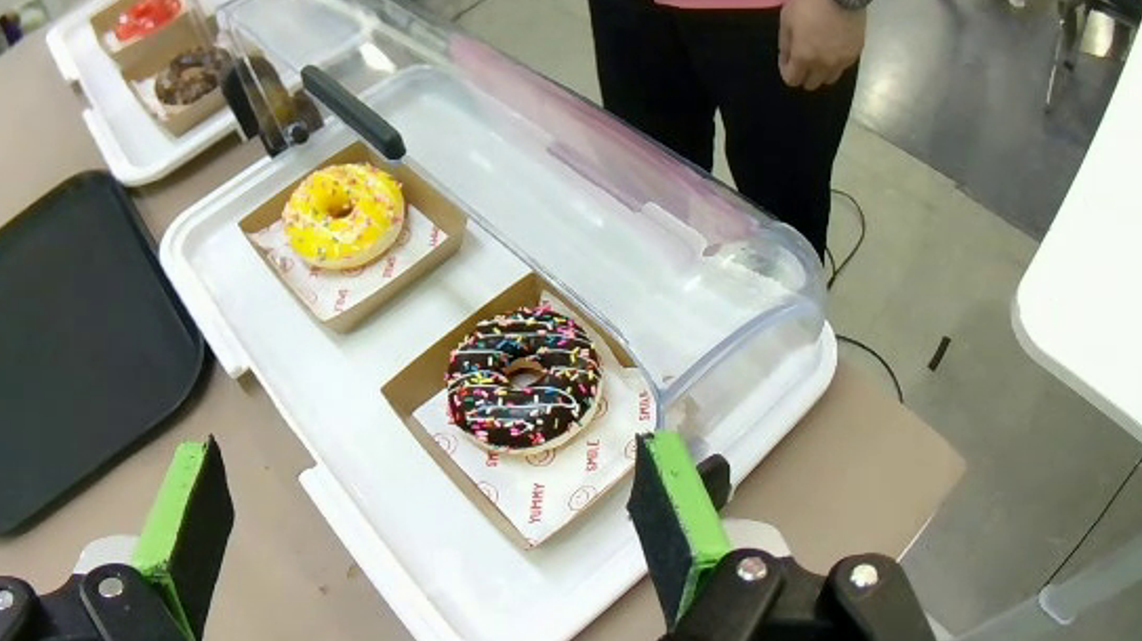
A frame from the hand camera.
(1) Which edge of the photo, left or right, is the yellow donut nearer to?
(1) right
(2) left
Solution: (2) left
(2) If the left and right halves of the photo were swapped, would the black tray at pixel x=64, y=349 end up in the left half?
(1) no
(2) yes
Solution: (1) no
